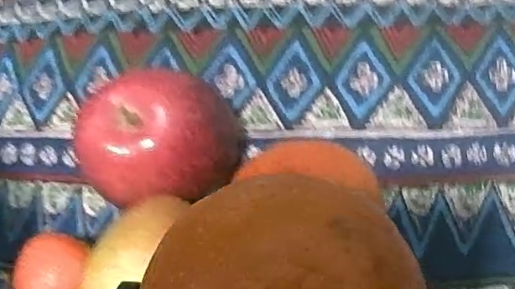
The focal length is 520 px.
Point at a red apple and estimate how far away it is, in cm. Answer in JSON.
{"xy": [158, 131], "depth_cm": 20.8}
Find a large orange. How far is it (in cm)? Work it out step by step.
Position in the image: (330, 162)
Opposite edges: (255, 157), (375, 175)
Apparent size = √((375 - 255)² + (175 - 157)²) = 121 px
Real size ≈ 4.8 cm
Distance = focal length · real size / apparent size = 520 · 4.8 / 121 = 20.6 cm
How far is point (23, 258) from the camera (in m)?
0.211
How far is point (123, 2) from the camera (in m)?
0.282
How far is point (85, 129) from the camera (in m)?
0.213
